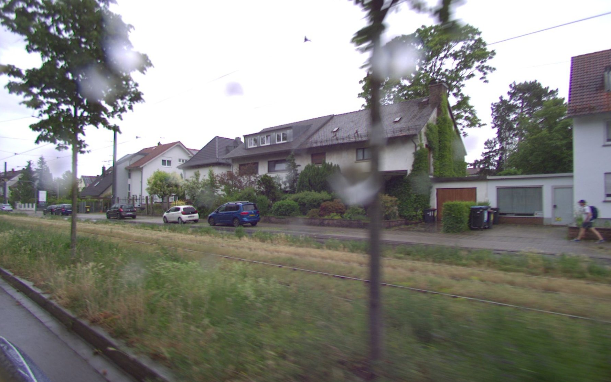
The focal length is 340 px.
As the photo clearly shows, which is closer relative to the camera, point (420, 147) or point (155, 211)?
point (420, 147)

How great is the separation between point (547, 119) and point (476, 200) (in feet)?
94.1

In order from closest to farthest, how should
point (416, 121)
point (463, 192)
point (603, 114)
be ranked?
point (603, 114) → point (463, 192) → point (416, 121)

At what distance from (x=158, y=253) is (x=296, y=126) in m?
29.2

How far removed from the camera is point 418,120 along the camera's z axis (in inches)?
1027

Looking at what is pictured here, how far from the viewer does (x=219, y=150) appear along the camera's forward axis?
155 ft

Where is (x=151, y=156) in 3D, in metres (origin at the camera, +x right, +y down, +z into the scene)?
(-24.78, -5.46, 54.77)

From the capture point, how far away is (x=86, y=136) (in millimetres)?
6902

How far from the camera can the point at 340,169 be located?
28683 mm

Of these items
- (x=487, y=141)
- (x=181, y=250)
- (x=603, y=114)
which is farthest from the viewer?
(x=487, y=141)

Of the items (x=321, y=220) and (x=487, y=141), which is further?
(x=487, y=141)

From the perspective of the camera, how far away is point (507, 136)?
186ft

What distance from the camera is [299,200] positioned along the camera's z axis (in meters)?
26.0

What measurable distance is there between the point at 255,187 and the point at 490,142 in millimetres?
43198

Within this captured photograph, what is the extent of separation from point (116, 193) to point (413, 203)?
46.5 meters

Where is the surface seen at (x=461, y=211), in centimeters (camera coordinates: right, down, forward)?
(798, 104, 1783)

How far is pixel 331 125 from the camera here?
33.5 meters

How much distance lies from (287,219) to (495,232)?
1355 centimetres

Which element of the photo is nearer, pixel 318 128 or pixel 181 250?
pixel 181 250

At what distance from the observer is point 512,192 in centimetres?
2227

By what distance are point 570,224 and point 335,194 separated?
14.5 m

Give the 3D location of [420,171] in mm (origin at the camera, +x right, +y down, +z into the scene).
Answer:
(8078, -1316, 24344)

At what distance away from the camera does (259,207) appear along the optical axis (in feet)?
90.3
